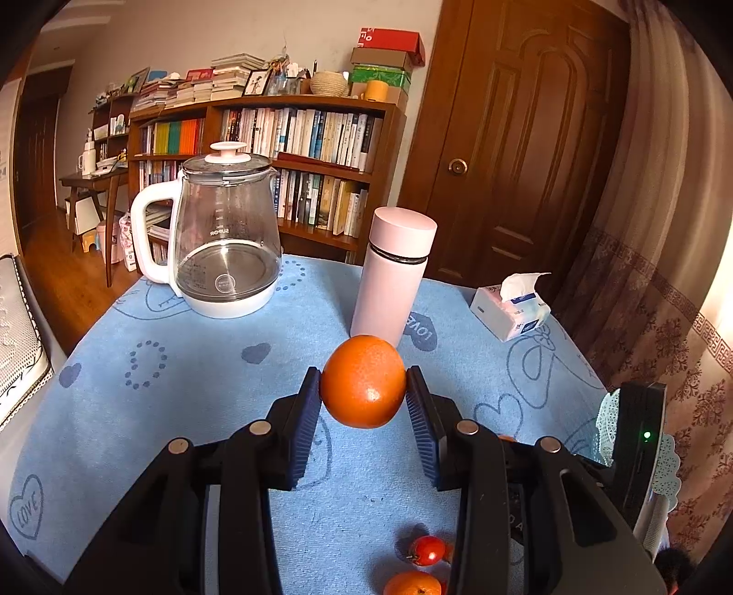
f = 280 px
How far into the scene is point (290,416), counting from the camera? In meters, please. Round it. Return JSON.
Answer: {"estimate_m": 0.08}
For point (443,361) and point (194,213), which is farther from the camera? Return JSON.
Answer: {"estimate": "point (443,361)"}
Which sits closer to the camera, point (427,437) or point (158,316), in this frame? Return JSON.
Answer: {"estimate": "point (427,437)"}
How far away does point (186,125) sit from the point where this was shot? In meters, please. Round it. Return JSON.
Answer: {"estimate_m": 1.03}
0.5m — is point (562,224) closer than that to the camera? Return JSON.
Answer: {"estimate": false}
